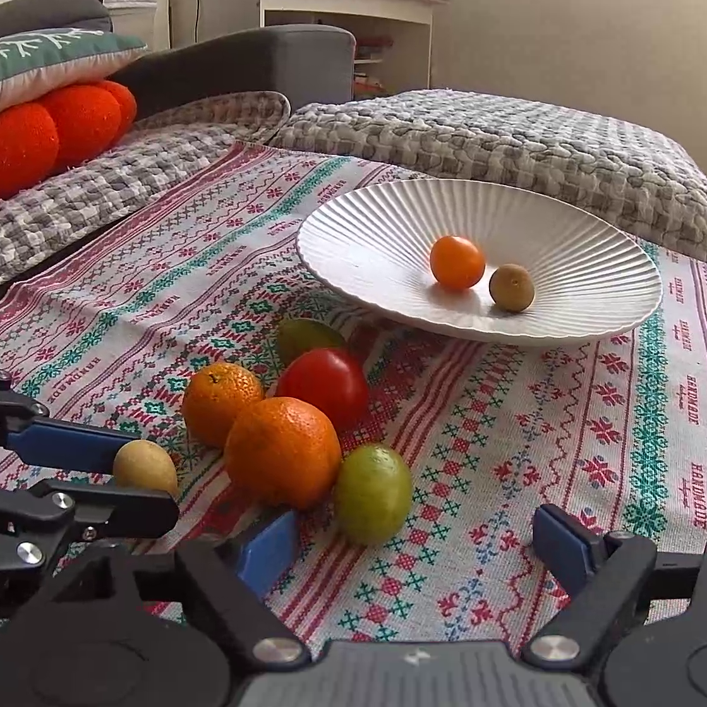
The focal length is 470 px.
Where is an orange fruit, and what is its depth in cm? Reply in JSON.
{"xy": [284, 454], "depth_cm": 14.3}
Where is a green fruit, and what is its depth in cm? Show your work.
Location: (374, 480)
Edges: (373, 444), (373, 545)
Span in pixels = 545 − 444 = 101 px
Physical span ≈ 3.4 cm
Depth = focal length × physical span ÷ span in pixels = 470 × 3.4 ÷ 101 = 15.8 cm
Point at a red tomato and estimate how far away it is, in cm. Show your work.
Location: (325, 377)
Edges: (292, 362), (366, 406)
Span in pixels = √((366 − 292)² + (406 − 362)²) = 86 px
Physical span ≈ 3.5 cm
Depth = focal length × physical span ÷ span in pixels = 470 × 3.5 ÷ 86 = 19.1 cm
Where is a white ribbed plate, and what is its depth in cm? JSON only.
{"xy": [368, 243], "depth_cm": 27.6}
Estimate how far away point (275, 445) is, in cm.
14.3
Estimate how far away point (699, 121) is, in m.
1.308
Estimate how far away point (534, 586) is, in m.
0.141
